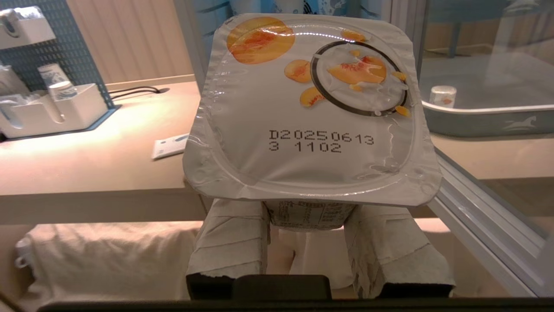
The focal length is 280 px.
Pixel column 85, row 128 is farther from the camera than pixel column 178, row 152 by 20.7 cm.
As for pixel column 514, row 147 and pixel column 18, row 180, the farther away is pixel column 18, row 180.
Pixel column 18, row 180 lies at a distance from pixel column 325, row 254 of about 78.3 cm.
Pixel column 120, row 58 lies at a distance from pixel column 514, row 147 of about 129.8 cm.
